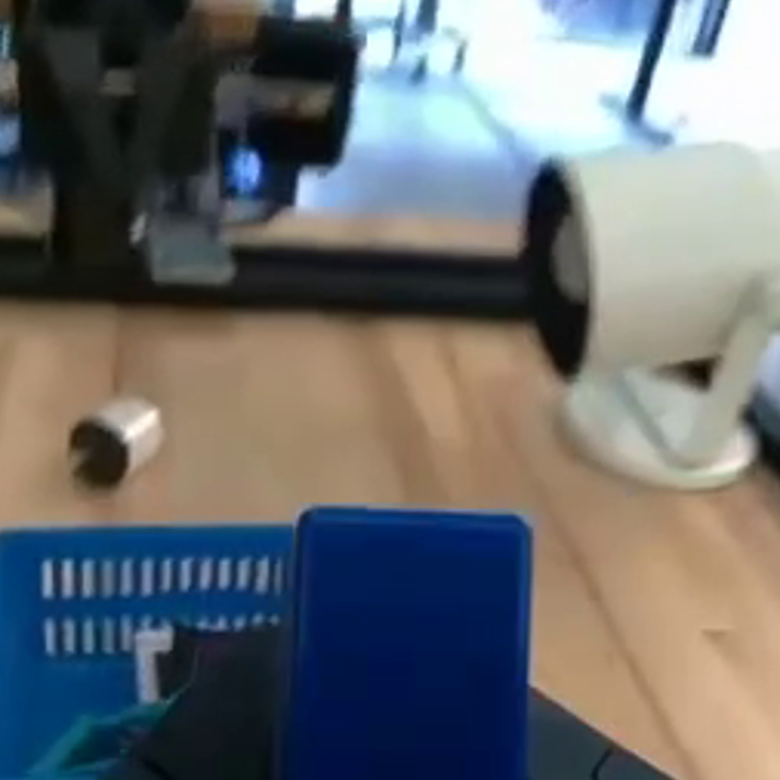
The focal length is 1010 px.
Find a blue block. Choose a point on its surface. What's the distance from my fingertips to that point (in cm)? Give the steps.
Where the fingertips would meet: pixel (359, 677), depth ~ 10.9 cm
Blue block: pixel (402, 763), depth ~ 6.8 cm
Forward = object depth - fingertip depth = 6.8 - 10.9 = -4.1 cm
Right of the fingertips ~ -0.1 cm
Down from the fingertips ~ -0.1 cm
Total distance = sqrt(forward**2 + right**2 + down**2) = sqrt((-4.1)**2 + (-0.1)**2 + (-0.1)**2) = 4.1 cm
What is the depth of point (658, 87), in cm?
395.5
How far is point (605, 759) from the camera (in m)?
0.073
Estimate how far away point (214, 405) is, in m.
0.539
